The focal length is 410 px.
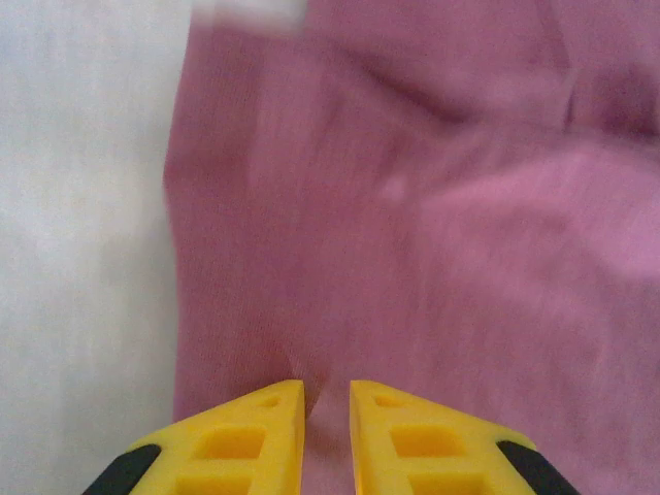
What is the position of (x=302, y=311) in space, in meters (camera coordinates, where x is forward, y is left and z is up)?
(0.102, 0.005, -0.016)

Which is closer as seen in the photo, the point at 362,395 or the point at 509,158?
the point at 362,395

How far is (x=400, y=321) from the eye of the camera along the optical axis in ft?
0.362

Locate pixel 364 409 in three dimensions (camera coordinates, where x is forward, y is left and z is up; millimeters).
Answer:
(74, -7, -30)

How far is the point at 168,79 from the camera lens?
0.101 meters

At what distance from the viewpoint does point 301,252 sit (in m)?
0.102

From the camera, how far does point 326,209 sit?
104 mm

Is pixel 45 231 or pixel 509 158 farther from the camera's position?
pixel 509 158

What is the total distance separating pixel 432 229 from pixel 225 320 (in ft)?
0.197

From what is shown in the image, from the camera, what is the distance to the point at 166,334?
99 millimetres

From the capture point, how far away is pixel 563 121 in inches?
4.79

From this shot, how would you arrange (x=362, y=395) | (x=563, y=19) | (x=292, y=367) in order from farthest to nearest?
(x=563, y=19) → (x=292, y=367) → (x=362, y=395)

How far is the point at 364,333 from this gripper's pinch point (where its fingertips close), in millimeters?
22

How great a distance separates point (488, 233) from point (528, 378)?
4.6cm

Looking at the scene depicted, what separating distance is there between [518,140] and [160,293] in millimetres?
105

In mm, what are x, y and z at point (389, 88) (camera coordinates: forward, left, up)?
(109, -18, 43)

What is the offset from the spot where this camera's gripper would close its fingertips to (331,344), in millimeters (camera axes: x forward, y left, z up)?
(11, -1, 11)

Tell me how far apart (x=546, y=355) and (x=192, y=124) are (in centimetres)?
12.1

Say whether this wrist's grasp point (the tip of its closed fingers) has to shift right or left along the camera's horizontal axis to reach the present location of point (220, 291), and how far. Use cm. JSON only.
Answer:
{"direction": "left", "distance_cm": 2.6}

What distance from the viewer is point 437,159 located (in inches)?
4.36

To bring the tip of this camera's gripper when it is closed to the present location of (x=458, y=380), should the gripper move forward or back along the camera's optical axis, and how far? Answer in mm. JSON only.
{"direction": "forward", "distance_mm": 23}

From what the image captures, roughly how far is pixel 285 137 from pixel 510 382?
9.6cm

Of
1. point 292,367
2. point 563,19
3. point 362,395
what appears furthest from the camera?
point 563,19

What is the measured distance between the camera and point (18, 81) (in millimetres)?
90

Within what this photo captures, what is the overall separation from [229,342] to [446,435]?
2.06 inches

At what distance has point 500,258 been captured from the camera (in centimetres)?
11.9
